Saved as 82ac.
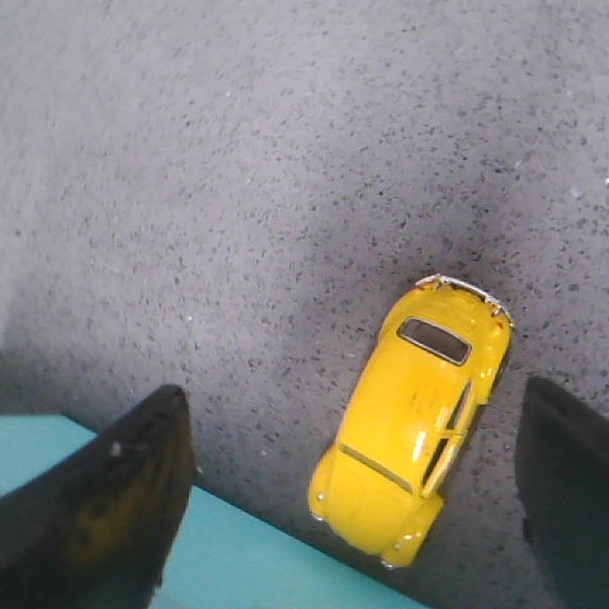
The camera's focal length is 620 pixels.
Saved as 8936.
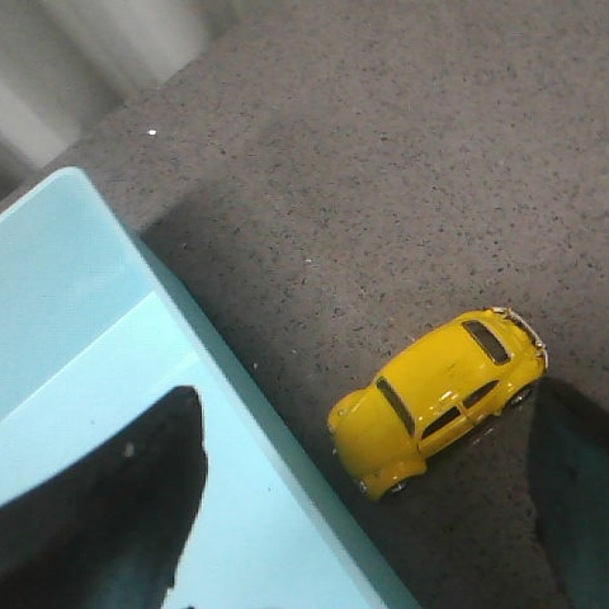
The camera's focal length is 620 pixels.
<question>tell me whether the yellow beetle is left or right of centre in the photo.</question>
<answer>right</answer>
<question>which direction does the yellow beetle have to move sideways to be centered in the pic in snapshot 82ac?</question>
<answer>left</answer>
